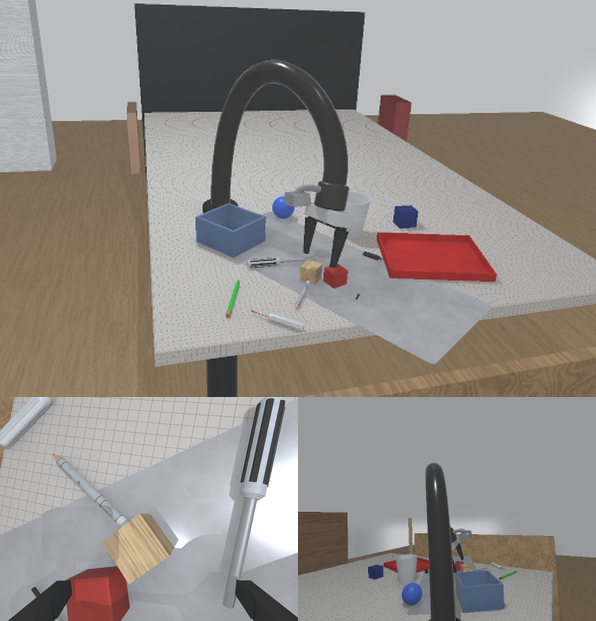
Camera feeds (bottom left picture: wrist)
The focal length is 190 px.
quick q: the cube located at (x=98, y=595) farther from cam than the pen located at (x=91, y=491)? No.
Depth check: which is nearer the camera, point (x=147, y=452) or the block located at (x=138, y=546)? block located at (x=138, y=546)
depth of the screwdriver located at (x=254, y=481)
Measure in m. 0.121
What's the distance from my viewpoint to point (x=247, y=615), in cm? 13.4
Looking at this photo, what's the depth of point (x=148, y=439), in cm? 15.7
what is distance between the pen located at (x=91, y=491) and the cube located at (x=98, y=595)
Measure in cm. 8.0
